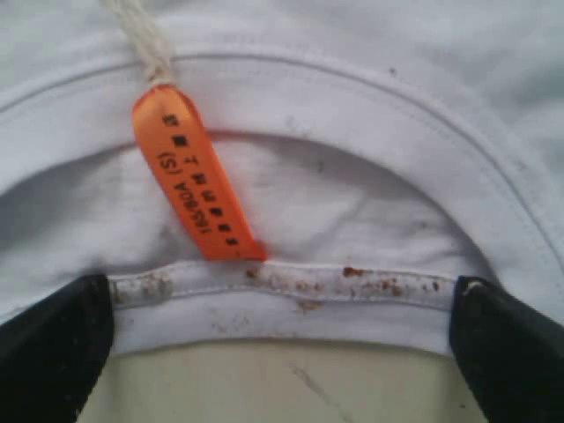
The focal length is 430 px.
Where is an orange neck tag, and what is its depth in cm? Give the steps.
Position in the image: (198, 189)
Endpoints: (149, 90), (231, 259)
Span in the image = √((231 - 149)² + (259 - 90)²) = 188 px
Actual span ≈ 4.4 cm
Distance = focal length · actual span / span in the image = 430 · 4.4 / 188 = 10.1 cm
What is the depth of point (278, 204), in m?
0.106
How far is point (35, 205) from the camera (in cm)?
10.8
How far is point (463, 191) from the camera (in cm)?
10.9
